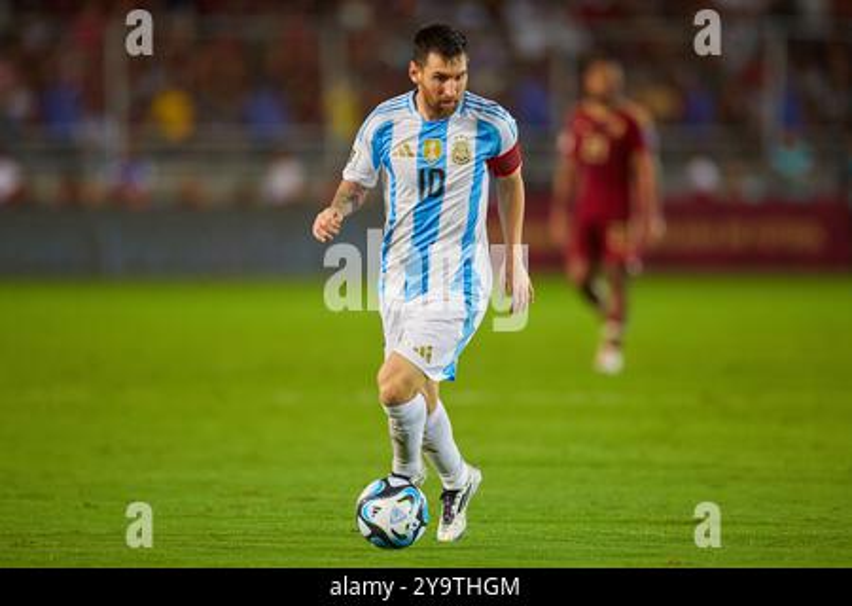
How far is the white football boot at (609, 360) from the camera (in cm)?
1563.3
